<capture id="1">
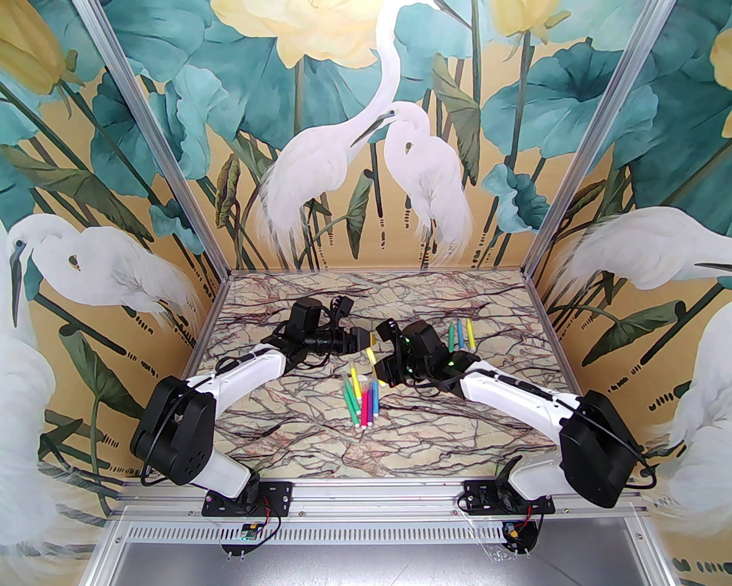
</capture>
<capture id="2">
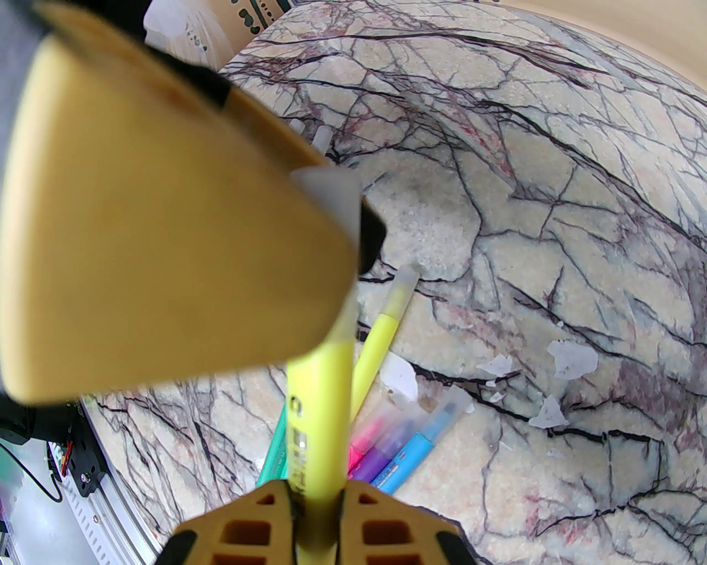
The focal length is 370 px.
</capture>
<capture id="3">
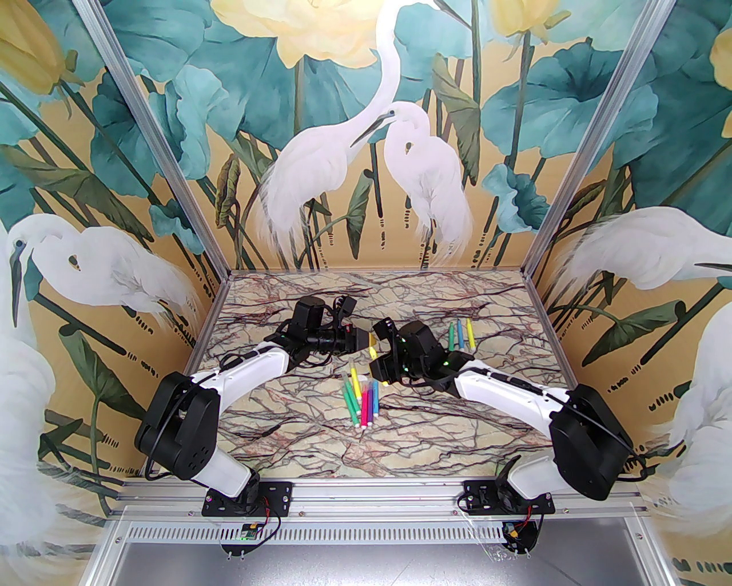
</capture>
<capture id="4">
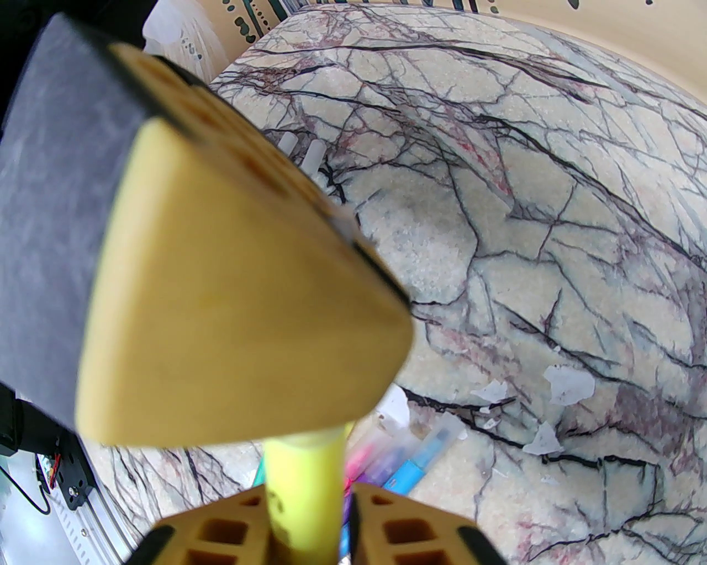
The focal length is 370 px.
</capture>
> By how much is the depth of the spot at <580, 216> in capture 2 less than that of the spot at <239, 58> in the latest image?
30.4 centimetres
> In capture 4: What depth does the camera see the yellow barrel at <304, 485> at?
5.8 centimetres
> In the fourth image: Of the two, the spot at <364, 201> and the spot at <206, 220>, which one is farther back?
the spot at <364, 201>
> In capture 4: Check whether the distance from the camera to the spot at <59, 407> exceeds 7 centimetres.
no
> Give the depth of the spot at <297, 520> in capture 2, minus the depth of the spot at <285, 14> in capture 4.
-49.2 centimetres
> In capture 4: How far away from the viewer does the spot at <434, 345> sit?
22.1 centimetres
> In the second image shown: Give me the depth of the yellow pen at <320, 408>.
7.1 centimetres
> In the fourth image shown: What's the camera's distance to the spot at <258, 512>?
7.0 centimetres
